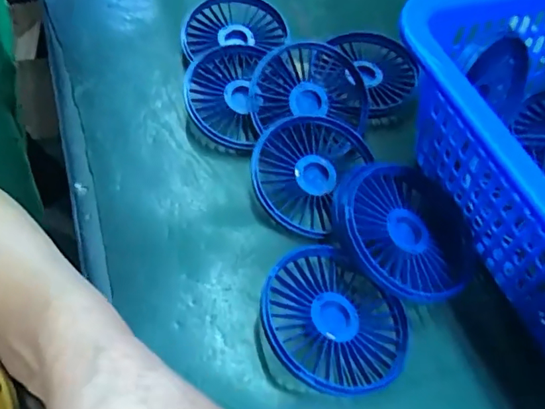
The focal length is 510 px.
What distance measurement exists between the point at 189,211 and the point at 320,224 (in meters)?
0.091

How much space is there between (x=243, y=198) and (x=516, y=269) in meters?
0.172

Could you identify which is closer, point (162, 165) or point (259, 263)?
point (259, 263)

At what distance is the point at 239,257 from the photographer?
0.325 metres

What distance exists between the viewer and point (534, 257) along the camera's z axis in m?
0.277

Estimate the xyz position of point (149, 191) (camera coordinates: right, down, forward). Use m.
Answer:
(-0.085, -0.009, 0.348)

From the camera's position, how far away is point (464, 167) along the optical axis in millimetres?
315

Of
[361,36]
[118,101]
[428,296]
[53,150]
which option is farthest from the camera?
[53,150]

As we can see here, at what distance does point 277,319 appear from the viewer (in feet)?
0.949

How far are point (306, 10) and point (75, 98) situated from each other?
0.783ft

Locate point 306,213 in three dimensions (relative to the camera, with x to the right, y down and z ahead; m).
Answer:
(0.023, 0.006, 0.347)

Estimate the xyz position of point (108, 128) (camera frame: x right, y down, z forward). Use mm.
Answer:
(-121, -57, 371)

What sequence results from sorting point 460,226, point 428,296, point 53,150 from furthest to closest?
point 53,150 > point 460,226 > point 428,296

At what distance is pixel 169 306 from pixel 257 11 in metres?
0.270

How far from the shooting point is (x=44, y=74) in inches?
41.14

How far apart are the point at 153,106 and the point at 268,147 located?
0.100 metres

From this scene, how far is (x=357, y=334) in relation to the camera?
0.297m

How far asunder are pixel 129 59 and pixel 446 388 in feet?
1.103

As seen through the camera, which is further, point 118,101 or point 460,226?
point 118,101

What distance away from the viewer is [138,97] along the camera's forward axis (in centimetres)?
39.0

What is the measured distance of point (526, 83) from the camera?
383mm

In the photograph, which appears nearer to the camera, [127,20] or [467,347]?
[467,347]

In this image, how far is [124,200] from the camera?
343mm
